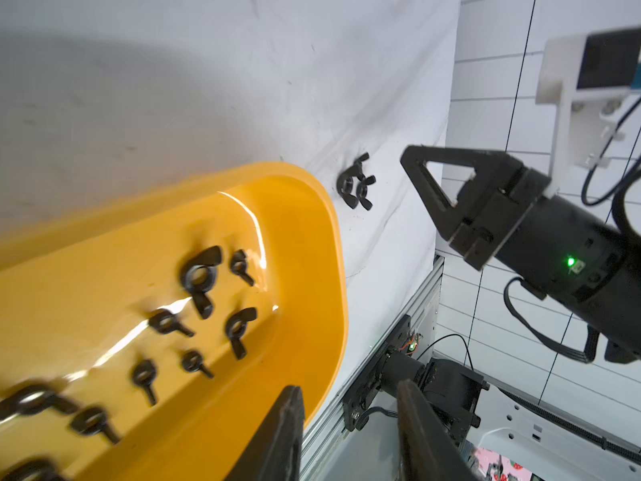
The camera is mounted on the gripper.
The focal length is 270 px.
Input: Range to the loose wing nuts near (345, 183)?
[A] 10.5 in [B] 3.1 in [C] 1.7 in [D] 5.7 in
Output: A
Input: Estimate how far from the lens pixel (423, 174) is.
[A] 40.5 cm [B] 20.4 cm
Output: B
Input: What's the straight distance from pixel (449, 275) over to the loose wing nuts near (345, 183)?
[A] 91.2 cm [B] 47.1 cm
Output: B
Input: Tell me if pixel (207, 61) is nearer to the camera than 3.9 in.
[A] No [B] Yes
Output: A
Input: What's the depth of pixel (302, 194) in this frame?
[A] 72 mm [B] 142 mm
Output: B
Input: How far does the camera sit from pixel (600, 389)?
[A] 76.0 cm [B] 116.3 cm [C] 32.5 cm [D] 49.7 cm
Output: D
